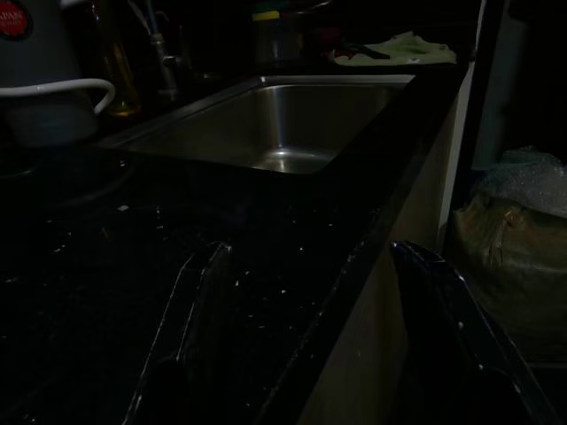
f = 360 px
[INFO] range delta the surface at [510, 305] minus the surface at [128, 266]: 61.5cm.
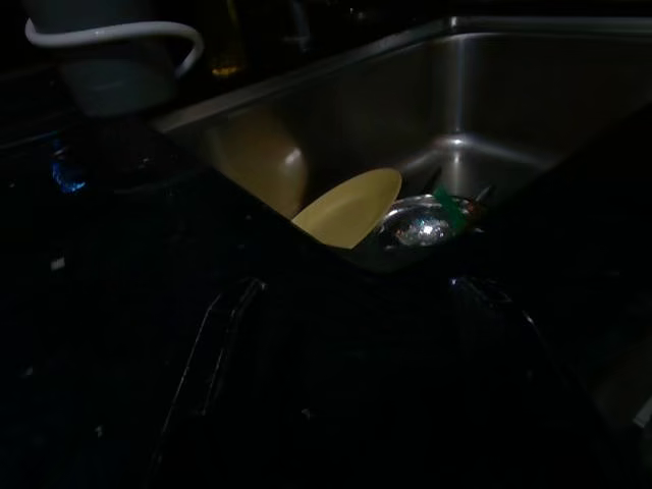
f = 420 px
[INFO] range delta the surface at [371, 47] minus the surface at [219, 358]: 49.4cm.
